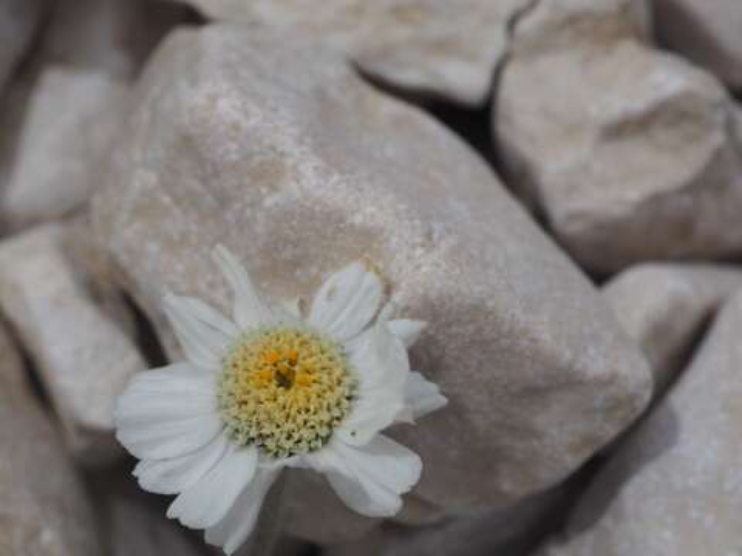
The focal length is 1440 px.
Would a ruler show the rock located at (388, 212) as wider than 1 inch?
=> yep
Depth to the white petal located at (376, 385), please. A rough figure will do.
=> ~5 inches
For real, which is bigger: the rock located at (388, 212) or the white petal located at (376, 385)?
=> the rock
camera to the rock located at (388, 212) distance pls
A rough figure will do.
=> ~6 inches
